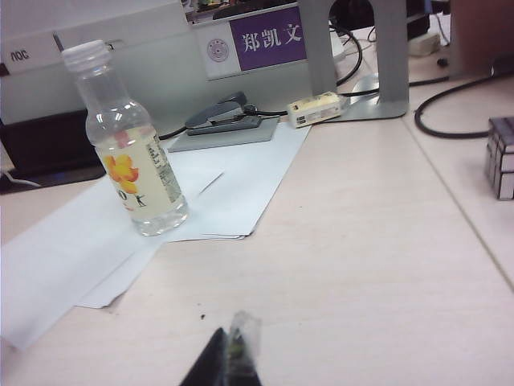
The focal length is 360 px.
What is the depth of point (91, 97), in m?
0.346
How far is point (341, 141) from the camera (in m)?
0.507
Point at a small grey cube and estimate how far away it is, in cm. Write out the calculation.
Pixel: (502, 157)
Endpoints: (499, 117), (499, 199)
Size in the image = 199 - 117 = 82 px
Real size: about 7.7 cm
Distance = focal length * real size / size in the image = 360 * 7.7 / 82 = 33.8 cm
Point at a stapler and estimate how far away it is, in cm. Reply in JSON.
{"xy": [226, 117], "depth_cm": 63.0}
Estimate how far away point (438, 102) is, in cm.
54.6
